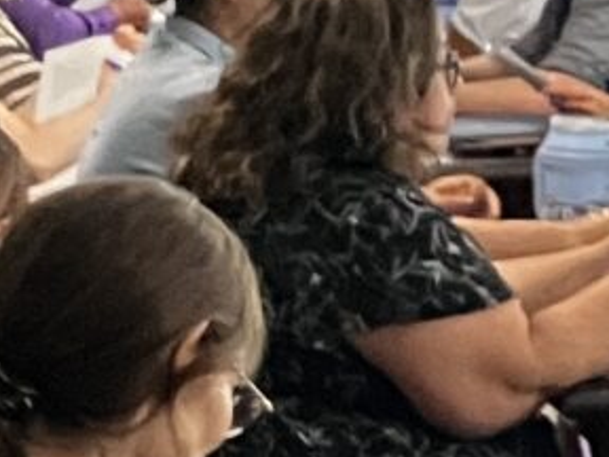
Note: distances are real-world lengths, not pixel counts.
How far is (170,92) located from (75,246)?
5.08 ft

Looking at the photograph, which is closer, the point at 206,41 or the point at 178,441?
the point at 178,441

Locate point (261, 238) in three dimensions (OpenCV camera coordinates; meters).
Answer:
(-0.04, 0.01, 2.52)

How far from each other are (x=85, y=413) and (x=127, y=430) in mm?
36

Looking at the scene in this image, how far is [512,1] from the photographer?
526 cm

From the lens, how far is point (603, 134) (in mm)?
3678

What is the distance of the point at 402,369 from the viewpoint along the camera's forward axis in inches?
98.4

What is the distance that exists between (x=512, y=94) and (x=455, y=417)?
216 cm

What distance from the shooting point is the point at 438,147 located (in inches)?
108

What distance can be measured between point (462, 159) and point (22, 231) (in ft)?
8.48

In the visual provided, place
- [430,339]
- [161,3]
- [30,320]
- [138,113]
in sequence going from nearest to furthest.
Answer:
1. [30,320]
2. [430,339]
3. [138,113]
4. [161,3]

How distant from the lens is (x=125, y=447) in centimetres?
176

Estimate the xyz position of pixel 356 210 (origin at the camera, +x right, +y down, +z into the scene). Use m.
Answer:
(0.05, -0.02, 2.51)

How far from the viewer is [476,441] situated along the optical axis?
8.42 ft

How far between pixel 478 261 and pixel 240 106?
0.31m

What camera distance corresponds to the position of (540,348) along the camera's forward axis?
2.57 meters

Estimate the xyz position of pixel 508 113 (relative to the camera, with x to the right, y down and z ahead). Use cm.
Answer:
(38, -22, 462)

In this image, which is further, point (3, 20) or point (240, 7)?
point (3, 20)

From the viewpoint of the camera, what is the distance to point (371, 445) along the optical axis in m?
2.53

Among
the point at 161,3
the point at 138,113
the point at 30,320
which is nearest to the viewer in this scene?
the point at 30,320

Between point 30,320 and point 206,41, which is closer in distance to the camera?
point 30,320

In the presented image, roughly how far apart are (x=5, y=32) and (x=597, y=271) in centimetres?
178

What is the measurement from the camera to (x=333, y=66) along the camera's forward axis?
2.56m
